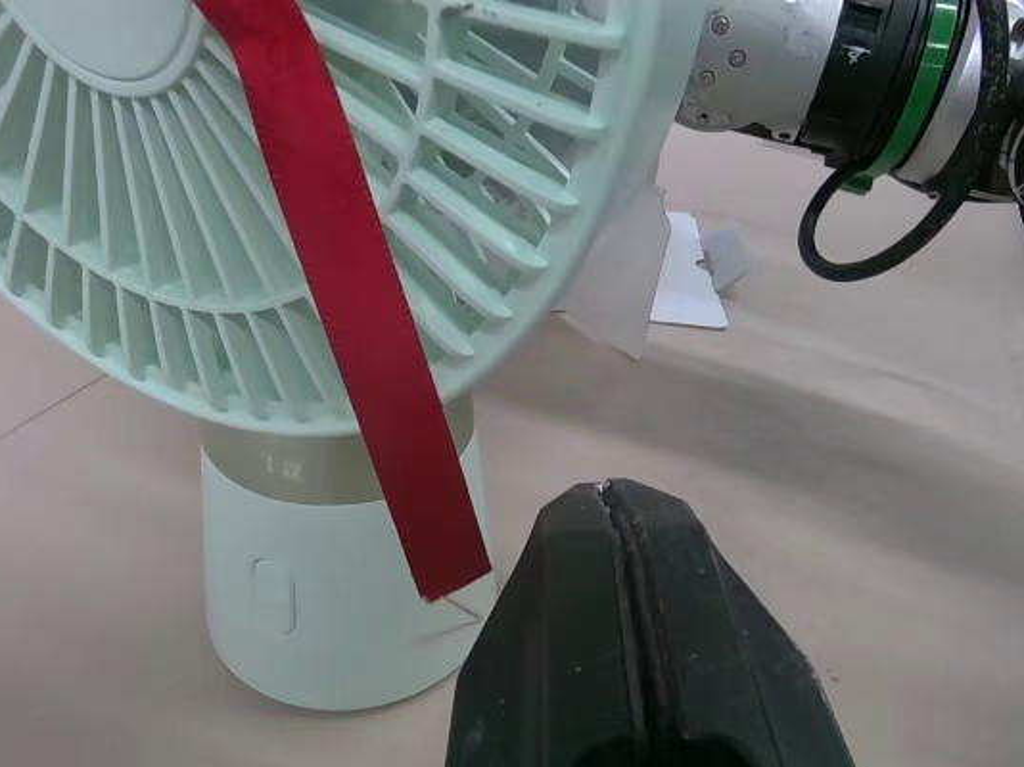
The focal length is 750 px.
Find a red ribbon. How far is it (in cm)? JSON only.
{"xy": [348, 305], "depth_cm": 9.6}
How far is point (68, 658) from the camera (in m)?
0.199
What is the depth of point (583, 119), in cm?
9.7
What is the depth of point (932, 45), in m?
0.236
